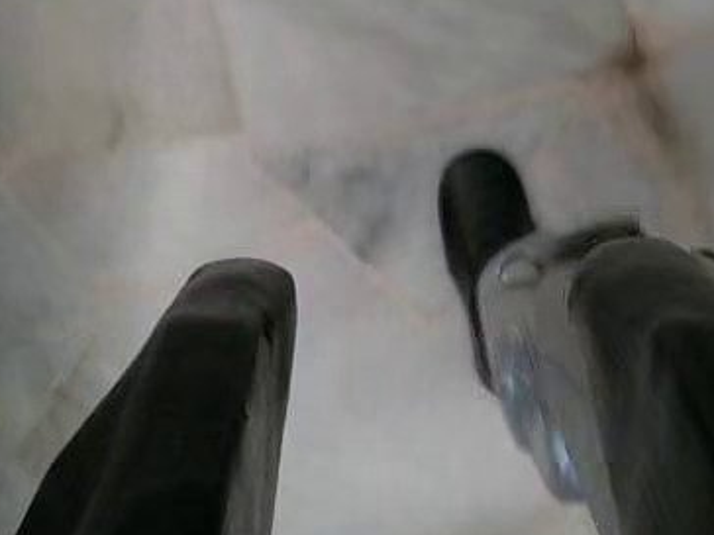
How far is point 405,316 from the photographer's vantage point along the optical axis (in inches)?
25.05

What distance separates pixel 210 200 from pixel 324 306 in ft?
0.410

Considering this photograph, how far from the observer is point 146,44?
0.638 metres

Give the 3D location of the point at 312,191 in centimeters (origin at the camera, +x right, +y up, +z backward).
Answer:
(-3.5, 6.1, -63.4)

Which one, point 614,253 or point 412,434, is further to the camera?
point 412,434

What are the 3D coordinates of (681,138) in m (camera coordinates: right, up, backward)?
(0.254, 0.101, -0.610)

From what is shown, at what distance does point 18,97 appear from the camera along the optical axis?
0.652 m

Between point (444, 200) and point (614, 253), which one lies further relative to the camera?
point (444, 200)

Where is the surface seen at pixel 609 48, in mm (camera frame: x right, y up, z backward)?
(196, 171, -608)

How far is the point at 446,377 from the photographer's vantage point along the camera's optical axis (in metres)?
0.637

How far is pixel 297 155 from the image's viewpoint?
633 millimetres

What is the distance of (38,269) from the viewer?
66.3cm

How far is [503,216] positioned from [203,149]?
0.244 meters

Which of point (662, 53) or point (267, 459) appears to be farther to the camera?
point (662, 53)

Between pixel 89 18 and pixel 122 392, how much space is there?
0.640m

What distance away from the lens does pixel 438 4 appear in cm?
61.4

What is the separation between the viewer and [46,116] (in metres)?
0.651

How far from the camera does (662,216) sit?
0.617 metres

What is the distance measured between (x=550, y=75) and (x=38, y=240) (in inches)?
17.13

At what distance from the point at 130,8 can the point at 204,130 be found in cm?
11.5

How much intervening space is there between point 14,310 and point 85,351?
69 millimetres
